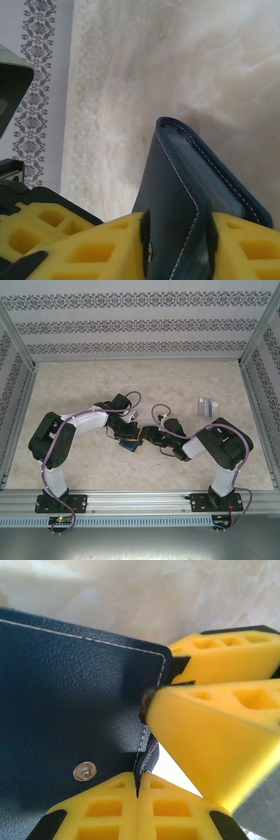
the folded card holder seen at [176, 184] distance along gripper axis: 1.6 cm
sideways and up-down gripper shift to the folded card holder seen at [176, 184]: Left: 0.0 cm, up: 0.6 cm
